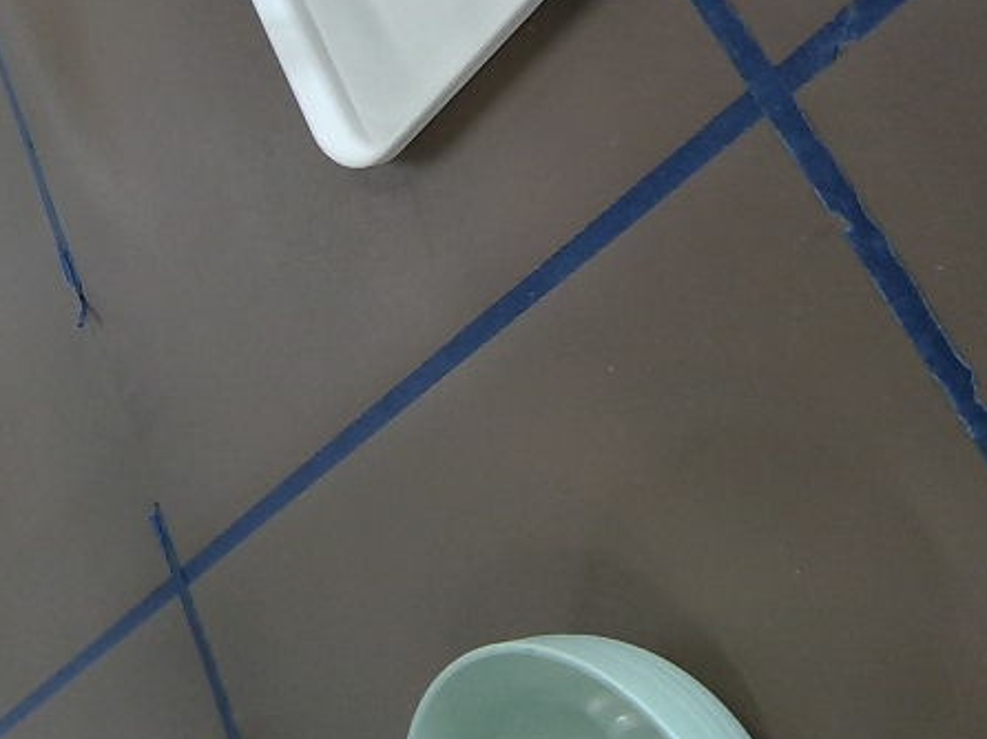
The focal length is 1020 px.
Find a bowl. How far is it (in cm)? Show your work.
Pixel: (552, 700)
Edges: (421, 701), (720, 701)
Size in pixels = 720 - 421 = 299 px
Actual size: about 9.5 cm
Distance from the camera = focal length * actual size / size in pixels = 1020 * 9.5 / 299 = 32.4 cm
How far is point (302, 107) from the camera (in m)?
0.419
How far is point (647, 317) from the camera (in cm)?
33.3
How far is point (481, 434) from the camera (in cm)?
38.2
